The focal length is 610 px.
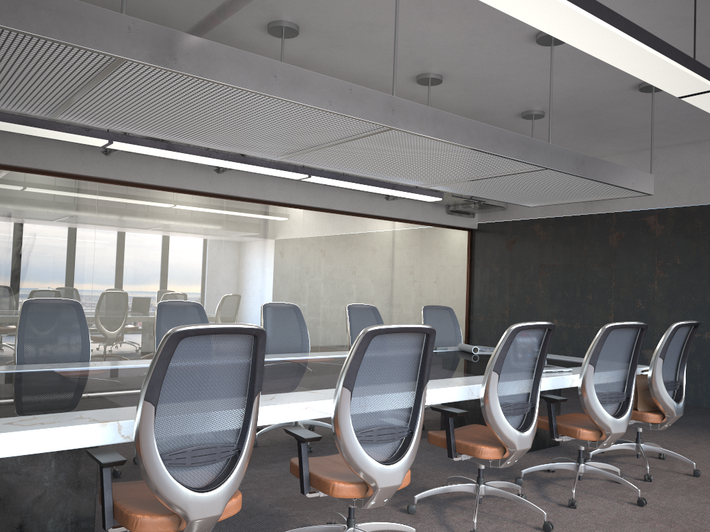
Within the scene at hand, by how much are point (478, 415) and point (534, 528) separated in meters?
1.61

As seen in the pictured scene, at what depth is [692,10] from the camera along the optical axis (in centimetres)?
432

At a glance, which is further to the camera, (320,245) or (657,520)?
(320,245)

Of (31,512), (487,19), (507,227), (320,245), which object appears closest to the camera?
(31,512)

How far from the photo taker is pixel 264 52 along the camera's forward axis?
5.39 metres

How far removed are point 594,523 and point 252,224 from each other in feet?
18.5

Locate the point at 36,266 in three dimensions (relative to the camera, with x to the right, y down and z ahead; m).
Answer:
(-3.34, 0.00, 6.45)

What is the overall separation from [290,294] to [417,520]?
5.17m

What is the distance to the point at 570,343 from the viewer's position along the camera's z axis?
9138mm

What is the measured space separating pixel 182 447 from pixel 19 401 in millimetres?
979

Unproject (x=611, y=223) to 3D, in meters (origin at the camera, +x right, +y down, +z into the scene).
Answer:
(3.64, -0.61, 8.73)

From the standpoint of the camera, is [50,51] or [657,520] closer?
[50,51]

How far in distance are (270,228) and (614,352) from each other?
17.0 feet

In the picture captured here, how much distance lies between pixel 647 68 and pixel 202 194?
564cm

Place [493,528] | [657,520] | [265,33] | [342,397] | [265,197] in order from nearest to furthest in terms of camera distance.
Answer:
[342,397] < [493,528] < [657,520] < [265,33] < [265,197]

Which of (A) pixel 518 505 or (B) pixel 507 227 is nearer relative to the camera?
(A) pixel 518 505

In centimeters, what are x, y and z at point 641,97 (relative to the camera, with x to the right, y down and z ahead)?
(289, -170, 621)

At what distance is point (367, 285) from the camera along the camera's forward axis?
9.26 metres

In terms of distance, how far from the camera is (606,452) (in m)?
5.21

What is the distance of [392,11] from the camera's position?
4.50 meters

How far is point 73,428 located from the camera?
2310mm

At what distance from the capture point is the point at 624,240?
857cm

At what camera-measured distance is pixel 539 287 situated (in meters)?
9.60
